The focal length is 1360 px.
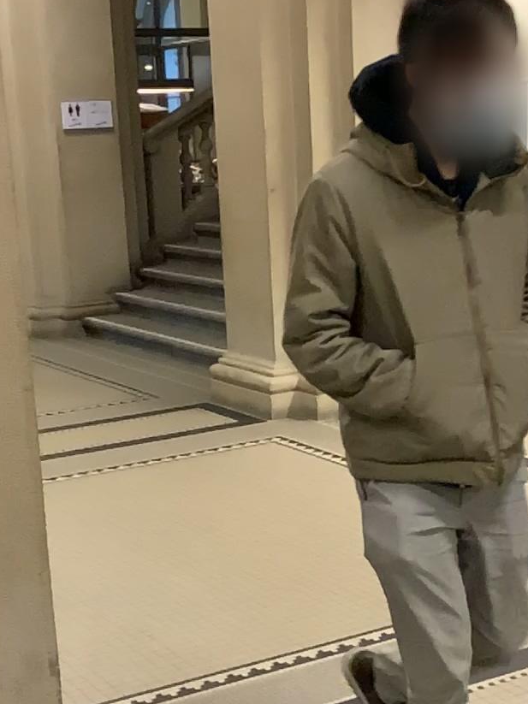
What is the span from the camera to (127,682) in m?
3.93

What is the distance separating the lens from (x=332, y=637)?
169 inches

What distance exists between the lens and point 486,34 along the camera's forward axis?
8.06ft

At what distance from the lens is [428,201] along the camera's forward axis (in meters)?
2.57

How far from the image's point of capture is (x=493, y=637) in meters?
2.82

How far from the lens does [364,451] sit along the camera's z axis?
2.62m

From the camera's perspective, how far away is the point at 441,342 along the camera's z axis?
255cm
